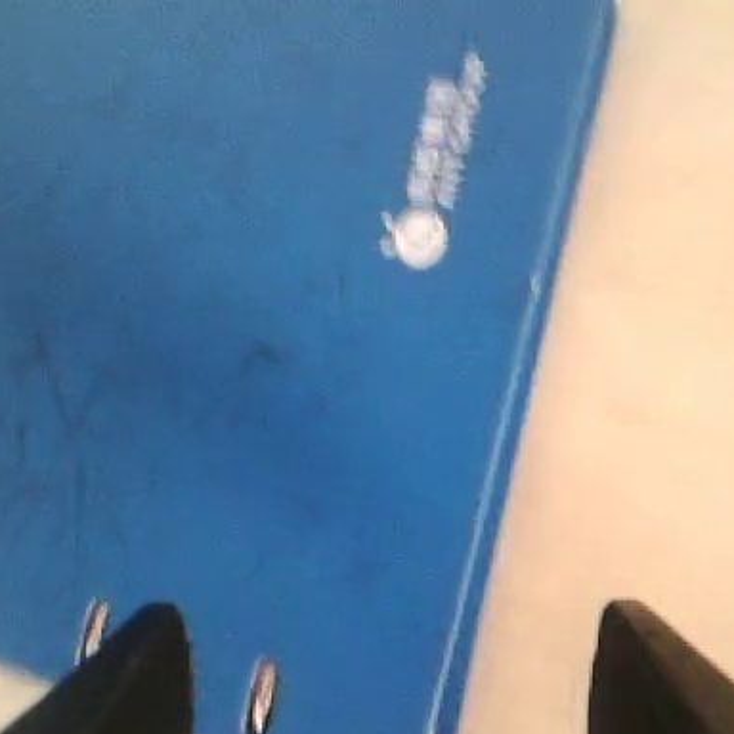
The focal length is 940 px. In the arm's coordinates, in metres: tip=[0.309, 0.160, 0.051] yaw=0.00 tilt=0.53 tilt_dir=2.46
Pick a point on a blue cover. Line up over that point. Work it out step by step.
Blue cover: pixel (165, 287)
Where the gripper would land: (492, 598)
Error right in the picture ≈ -0.065 m
Error up in the picture ≈ 0.054 m
Picture right, in the arm's axes = (cos(yaw), sin(yaw)) = (cos(0.00), sin(0.00)) = (1.000, 0.000)
Picture up, in the arm's axes = (-sin(yaw), cos(yaw)) = (0.000, 1.000)
Move = error right · picture right + error up · picture up = -0.065 · (1.000, 0.000) + 0.054 · (0.000, 1.000) = (-0.065, 0.054) m
Goal = tip + move = (0.309, 0.160) + (-0.065, 0.054) = (0.244, 0.214) m
Length of the move = √((-0.065)² + 0.054²) = 0.085 m
Lined up before moving (within 0.02 m)? 0.085 ≥ 0.02, so no
